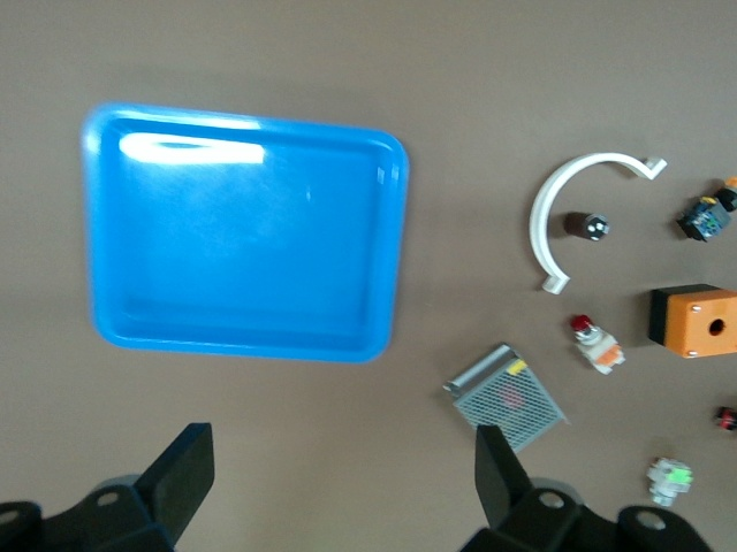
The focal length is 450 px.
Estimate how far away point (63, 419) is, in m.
0.547
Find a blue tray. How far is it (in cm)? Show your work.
Location: (244, 235)
Endpoints: (87, 221), (398, 252)
Span in pixels = sqrt((398 - 87)^2 + (252 - 221)^2) = 313 px
Real span ≈ 33.7 cm
Depth = focal length * real span / span in pixels = 450 * 33.7 / 313 = 48.5 cm
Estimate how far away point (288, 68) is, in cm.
47.7
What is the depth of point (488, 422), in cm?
56.5
